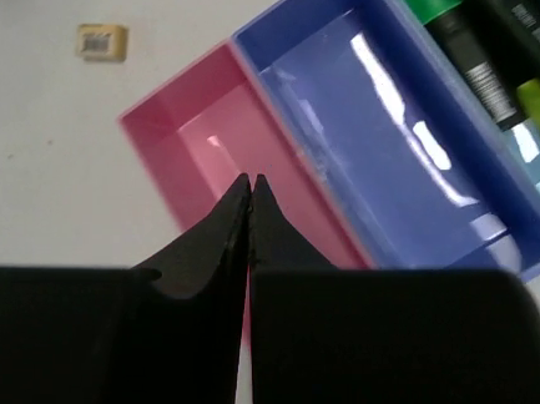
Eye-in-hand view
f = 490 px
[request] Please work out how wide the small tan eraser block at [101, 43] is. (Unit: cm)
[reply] Close to 2.4 cm.
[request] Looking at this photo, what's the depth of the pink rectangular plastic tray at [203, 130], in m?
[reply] About 0.316 m from the camera.
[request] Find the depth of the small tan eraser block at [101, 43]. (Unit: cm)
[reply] 32.9 cm from the camera.
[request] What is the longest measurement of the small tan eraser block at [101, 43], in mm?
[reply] I'd guess 34 mm.
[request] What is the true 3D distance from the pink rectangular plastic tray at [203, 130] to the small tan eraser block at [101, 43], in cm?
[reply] Estimated: 9.4 cm.
